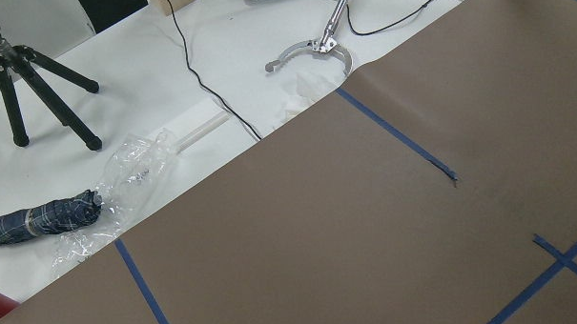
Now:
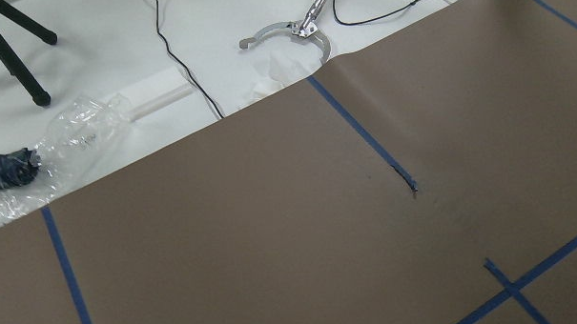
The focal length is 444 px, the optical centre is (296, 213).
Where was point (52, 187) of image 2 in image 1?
[117, 222]
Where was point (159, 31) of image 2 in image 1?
[190, 67]
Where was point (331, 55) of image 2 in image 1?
[354, 66]
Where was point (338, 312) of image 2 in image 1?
[400, 301]
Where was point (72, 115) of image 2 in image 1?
[124, 155]
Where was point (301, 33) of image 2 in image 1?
[322, 49]
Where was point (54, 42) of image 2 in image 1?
[97, 90]
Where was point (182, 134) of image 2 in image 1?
[226, 158]
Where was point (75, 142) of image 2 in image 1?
[133, 178]
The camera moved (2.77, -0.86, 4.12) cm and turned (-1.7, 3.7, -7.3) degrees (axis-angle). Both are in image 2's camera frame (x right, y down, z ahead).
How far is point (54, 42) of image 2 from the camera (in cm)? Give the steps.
Same point in image 1: (97, 90)
Lens distortion: small
Corrected for the turn = (97, 90) rotated by (1.7, -3.7, 7.3) degrees = (78, 44)
Shift in x = 78 − 54 = 24 px
Pixels from centre = 78 − 296 = -218 px
Depth = (focal length × move right − pixels from centre × move ahead) / shift = (444 × 2.77 − (-218) × 4.12) / 24 = (1229.88 − (-898.16)) / 24 = 2128.04 / 24 = 88.7 cm
